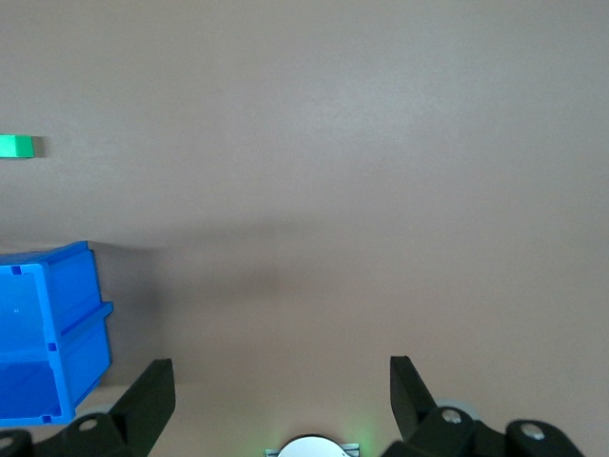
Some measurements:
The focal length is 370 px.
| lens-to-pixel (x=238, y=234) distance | 64.0 cm. |
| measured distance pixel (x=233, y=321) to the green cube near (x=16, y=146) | 45.7 cm. |
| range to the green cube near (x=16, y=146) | 58.6 cm. |
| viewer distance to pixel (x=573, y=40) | 56.2 cm. |
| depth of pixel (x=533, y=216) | 61.8 cm. |
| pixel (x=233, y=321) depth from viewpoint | 67.2 cm. |
